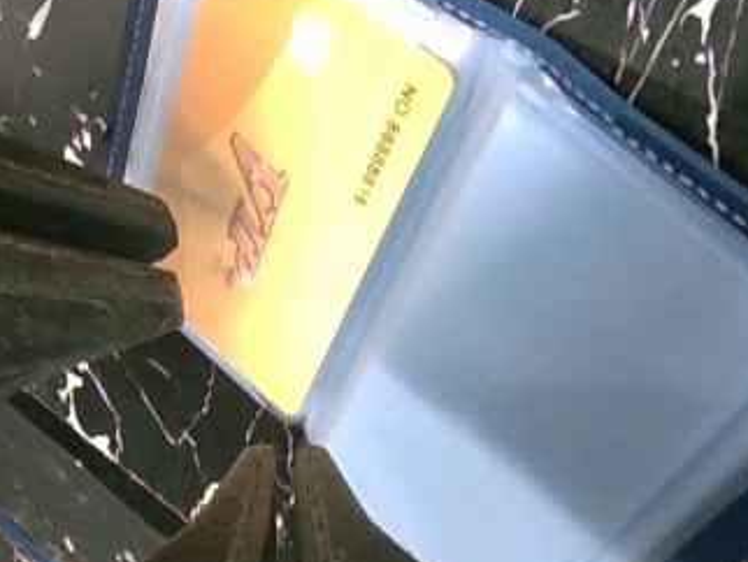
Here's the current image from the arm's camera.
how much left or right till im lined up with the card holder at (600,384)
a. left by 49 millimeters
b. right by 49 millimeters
b. right by 49 millimeters
